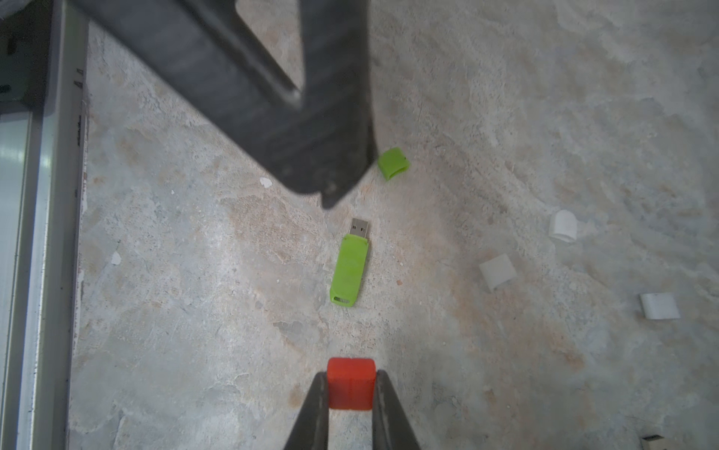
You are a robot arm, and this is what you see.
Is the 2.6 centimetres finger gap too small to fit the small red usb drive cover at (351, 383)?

No.

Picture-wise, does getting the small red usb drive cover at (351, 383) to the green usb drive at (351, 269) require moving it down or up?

up

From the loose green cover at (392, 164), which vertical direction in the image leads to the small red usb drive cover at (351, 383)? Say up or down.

down

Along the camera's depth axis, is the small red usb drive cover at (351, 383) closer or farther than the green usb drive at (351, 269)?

closer

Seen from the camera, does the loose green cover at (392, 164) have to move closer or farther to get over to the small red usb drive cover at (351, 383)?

closer

